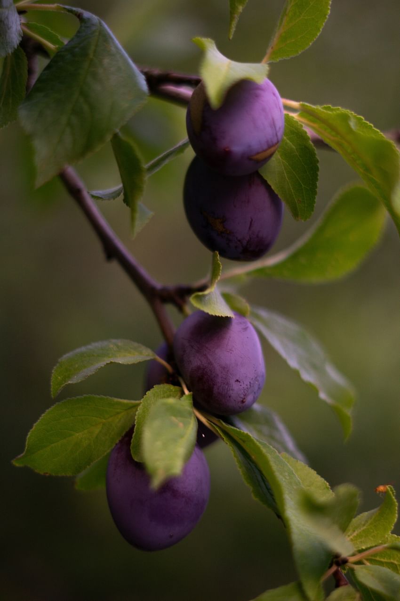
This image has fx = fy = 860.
What is the distance between the camera and the plum fruit located at (x=152, y=504)? A rough figure will do. Don't use digits.
=> Thirty centimetres.
What is the distance between the camera and the green leaf located at (x=81, y=97)? A rough figure will do. Don't use digits.
=> Twenty-eight centimetres.
What is the distance between the camera and the cluster of plums located at (x=204, y=335)? A rough figure will do. Don't use digits.
=> Thirty-two centimetres.
What is the distance between the camera and point (x=208, y=207)? A rough figure will do. Don't use digits.
=> Thirty-two centimetres.
What is the distance between the camera and point (x=100, y=115)? A rough figure will do. Don't use digits.
=> Twenty-eight centimetres.
